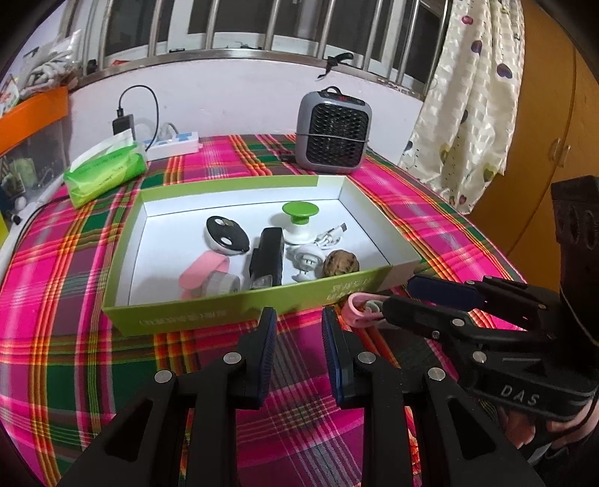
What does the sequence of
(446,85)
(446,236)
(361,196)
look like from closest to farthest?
(361,196), (446,236), (446,85)

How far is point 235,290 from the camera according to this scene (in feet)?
0.469

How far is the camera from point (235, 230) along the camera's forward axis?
197 mm

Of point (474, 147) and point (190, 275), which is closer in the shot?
point (190, 275)

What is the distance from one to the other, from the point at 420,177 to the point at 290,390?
802mm

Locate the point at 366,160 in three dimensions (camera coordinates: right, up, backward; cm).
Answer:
(15.1, 21.3, -47.3)

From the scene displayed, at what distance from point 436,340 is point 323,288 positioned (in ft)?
0.260

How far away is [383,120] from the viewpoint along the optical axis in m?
0.594

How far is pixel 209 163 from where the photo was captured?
0.338 m

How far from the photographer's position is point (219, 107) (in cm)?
43.9

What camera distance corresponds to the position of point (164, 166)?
31.7 centimetres

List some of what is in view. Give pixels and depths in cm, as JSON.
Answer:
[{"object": "black-and-white case", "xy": [227, 236], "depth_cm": 18.4}, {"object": "white power strip", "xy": [174, 144], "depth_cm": 34.0}, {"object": "pink clip", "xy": [204, 270], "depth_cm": 14.7}, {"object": "walnut", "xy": [341, 263], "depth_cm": 17.2}, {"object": "black charger", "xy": [124, 124], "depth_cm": 27.5}, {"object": "grey fan heater", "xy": [333, 133], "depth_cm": 31.5}]

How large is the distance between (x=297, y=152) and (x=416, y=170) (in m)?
0.574

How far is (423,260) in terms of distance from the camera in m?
0.235

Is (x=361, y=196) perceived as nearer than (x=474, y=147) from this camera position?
Yes

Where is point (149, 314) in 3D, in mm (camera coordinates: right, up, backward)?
(-88, -35, -112)

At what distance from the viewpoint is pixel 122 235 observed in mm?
144

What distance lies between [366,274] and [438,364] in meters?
0.097
